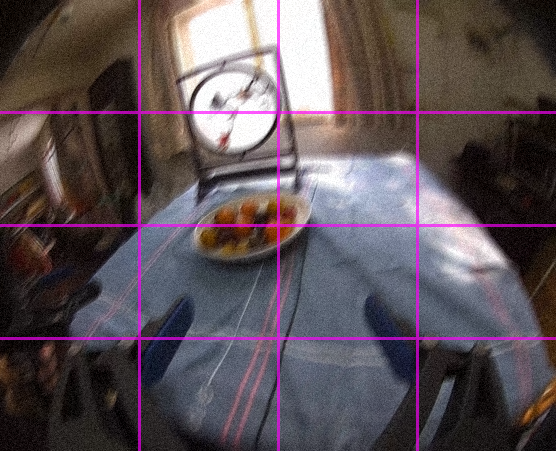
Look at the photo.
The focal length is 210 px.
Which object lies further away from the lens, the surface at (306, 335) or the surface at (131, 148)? The surface at (131, 148).
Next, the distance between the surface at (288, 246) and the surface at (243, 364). Roughly 23.7 centimeters.
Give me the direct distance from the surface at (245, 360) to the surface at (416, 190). Roughly 55.8 centimeters.
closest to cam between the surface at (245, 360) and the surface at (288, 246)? The surface at (245, 360).
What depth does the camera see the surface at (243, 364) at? Roughly 21.2 centimeters.
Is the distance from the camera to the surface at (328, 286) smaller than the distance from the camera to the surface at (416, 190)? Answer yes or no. Yes.
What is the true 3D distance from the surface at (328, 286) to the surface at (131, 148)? Roughly 178.9 centimeters.
